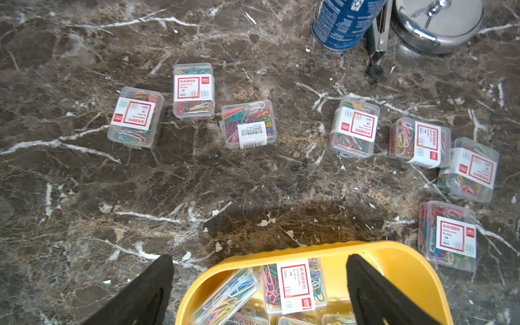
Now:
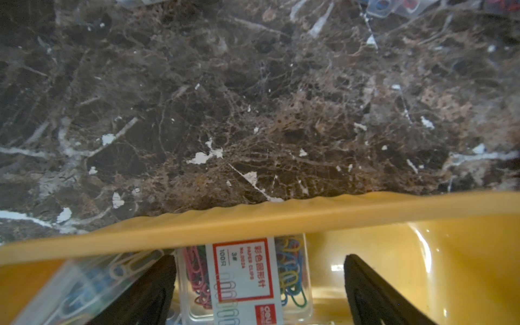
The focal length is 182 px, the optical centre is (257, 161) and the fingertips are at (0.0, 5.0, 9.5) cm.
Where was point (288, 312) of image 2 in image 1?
[316, 303]
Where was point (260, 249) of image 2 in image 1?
[302, 269]
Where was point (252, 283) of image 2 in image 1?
[299, 287]
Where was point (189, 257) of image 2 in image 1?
[266, 277]
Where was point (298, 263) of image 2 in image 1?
[319, 277]
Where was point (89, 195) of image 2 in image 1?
[202, 244]
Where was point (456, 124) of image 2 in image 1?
[385, 206]
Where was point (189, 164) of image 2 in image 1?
[258, 226]
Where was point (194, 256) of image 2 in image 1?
[268, 276]
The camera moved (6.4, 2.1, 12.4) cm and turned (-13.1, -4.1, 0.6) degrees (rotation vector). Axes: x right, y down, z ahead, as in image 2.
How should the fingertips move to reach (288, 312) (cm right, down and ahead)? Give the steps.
Same point in image 1: (316, 303)
Lens distortion: small, but non-square pixels can throw off triangulation
Depth by eye ≈ 9.7 cm
Right of the camera ≈ 1.6 cm
Down from the camera ≈ 7.5 cm
From the fingertips = (right, down, depth) − fingertips = (1.6, 7.5, 9.7) − (0.0, 5.0, 9.5) = (1.6, 2.5, 0.2) cm
Between the fingers? no
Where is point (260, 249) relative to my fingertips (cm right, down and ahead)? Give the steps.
Same point in image 1: (302, 269)
Lens distortion: small
Without the rotation = (302, 269) rotated by (13.1, 4.1, -0.6) degrees = (312, 220)
Disparity in x = 312 − 260 = 52 px
Pixels from centre = 312 − 257 = 55 px
Depth = (focal length × move right − pixels from centre × move ahead) / disparity = (182 × 6.4 − 55 × 12.4) / 52 = (1164.8 − 682) / 52 = 482.8 / 52 = 9.3 cm
Right of the camera ≈ 0.1 cm
Down from the camera ≈ 4.1 cm
From the fingertips = (right, down, depth) − fingertips = (0.1, 4.1, 9.3) − (0.0, 5.0, 9.5) = (0.1, -0.9, -0.2) cm
Between the fingers? yes
